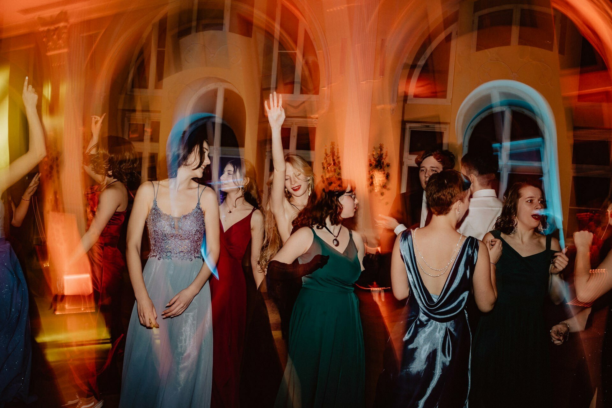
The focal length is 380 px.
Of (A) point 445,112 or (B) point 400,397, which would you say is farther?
(A) point 445,112

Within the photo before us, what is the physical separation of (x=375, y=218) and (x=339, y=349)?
2.75 ft

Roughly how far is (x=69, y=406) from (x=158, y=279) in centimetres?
100

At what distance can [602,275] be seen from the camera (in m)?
2.18

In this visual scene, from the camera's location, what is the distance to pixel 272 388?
224 cm

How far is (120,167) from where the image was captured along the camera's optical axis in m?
2.37

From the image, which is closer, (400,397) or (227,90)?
(400,397)

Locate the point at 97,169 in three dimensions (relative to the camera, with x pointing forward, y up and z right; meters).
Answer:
(2.43, 0.22, -1.33)

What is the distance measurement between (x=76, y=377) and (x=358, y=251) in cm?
194

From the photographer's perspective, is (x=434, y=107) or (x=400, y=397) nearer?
(x=400, y=397)

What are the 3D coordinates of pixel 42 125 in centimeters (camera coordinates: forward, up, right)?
(246, 51, -170)

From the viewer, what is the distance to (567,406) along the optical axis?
7.34 feet

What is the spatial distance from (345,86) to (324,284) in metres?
1.30

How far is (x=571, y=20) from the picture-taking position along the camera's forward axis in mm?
2447

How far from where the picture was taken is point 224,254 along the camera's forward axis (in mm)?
2252

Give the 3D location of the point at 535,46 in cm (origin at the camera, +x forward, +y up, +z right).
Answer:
(247, 103, 149)

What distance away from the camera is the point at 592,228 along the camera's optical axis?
7.41 ft

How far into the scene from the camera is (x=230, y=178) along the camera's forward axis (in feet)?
7.52

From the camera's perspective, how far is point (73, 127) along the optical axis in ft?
8.09

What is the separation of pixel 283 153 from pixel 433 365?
140 centimetres

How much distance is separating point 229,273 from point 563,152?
2193 millimetres
